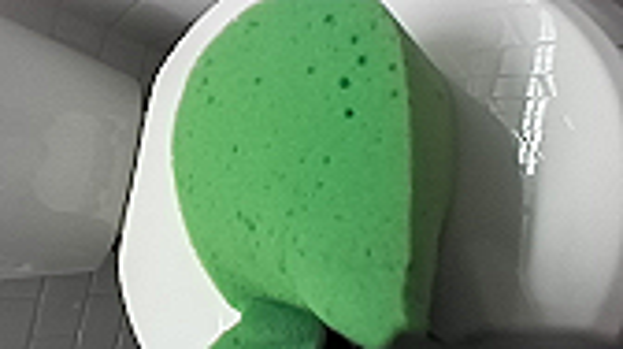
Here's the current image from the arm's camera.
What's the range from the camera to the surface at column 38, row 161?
around 42.7 cm
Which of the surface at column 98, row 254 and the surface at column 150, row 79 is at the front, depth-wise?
the surface at column 98, row 254
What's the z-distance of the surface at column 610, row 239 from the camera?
around 9.5 cm
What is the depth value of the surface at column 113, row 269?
around 70.4 cm
